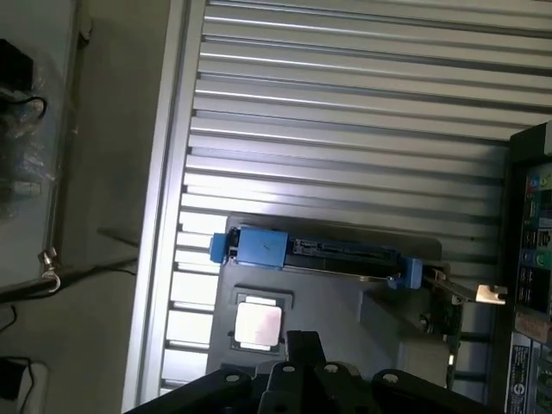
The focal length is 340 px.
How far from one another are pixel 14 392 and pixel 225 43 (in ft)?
4.69

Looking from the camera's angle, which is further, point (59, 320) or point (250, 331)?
point (59, 320)

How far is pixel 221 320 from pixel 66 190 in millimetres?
1147

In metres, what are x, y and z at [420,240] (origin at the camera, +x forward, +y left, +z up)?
(0.341, -0.146, -0.029)

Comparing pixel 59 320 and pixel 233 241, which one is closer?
pixel 233 241

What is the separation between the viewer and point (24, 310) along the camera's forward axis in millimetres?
1216

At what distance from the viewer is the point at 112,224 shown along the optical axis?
47.89 inches

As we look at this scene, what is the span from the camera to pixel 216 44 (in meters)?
0.36

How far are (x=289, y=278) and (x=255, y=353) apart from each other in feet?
0.26

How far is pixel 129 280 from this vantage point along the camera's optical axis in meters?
1.21

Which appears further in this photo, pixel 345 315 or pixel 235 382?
pixel 345 315

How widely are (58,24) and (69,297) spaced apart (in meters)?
0.94

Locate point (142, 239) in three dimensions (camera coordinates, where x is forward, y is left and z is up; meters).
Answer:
(0.349, 0.136, -0.029)

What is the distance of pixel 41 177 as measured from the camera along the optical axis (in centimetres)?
108.5

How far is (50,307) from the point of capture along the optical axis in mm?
1213

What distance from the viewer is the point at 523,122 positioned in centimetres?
35.0

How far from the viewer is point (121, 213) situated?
3.995ft

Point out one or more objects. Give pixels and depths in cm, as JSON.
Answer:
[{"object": "hard drive", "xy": [315, 250], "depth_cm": 19.2}, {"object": "gpu", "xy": [463, 290], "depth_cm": 24.1}]
